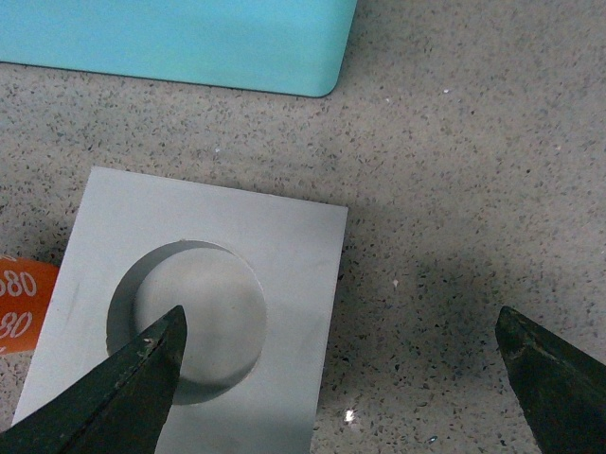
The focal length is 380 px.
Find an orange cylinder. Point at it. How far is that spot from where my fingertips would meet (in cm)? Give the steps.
Where the fingertips would meet: pixel (333, 316), depth ≈ 10.0 cm
Orange cylinder: pixel (26, 279), depth ≈ 16.4 cm
Forward = object depth − fingertip depth = 16.4 − 10.0 = 6.4 cm
Right of the fingertips ≈ -13.0 cm
Down from the fingertips ≈ -0.1 cm
Total distance = √(forward² + right² + down²) = √(6.4² + (-13.0)² + (-0.1)²) = 14.5 cm
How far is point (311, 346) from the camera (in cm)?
11.4
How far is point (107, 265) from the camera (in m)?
0.123
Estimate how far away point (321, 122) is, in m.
0.215
